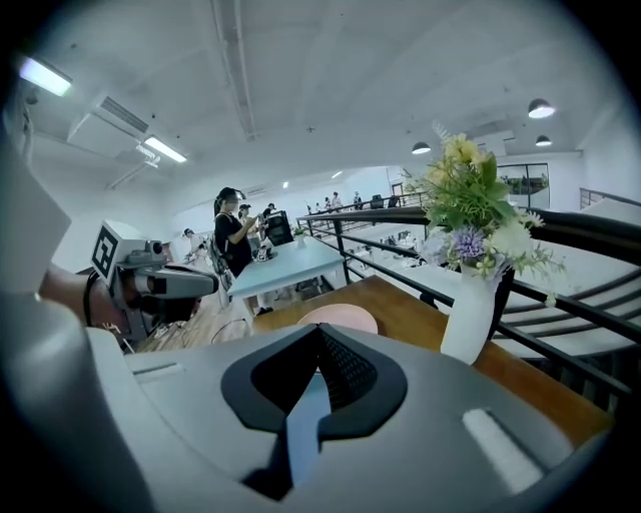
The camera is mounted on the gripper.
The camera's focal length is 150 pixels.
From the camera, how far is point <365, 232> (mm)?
It's roughly 5047 mm from the lens.

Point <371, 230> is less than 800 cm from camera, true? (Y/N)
Y

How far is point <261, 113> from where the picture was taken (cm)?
The depth is 248.3 cm.

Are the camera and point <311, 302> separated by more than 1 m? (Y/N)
N

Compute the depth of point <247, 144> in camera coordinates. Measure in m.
It's about 3.248 m away.

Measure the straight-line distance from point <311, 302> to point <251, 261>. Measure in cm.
The distance is about 113.1 cm.

